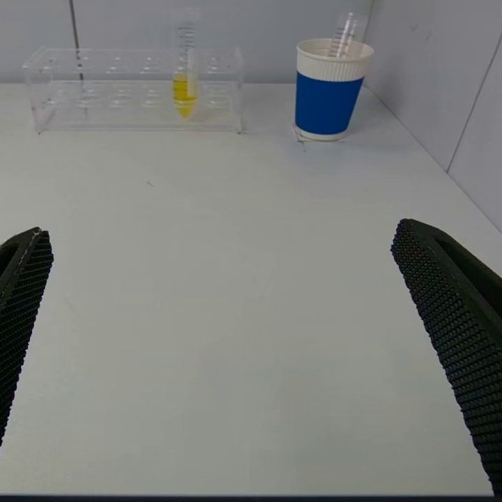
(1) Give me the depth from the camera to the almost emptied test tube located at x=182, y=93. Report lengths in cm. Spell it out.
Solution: fifty centimetres
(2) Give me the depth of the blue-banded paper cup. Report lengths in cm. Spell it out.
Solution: forty-five centimetres
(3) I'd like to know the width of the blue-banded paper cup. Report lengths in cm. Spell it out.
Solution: six centimetres
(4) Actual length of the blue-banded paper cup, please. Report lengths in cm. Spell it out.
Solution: nine centimetres
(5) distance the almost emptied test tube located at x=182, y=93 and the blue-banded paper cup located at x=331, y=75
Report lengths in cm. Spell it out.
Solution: sixteen centimetres
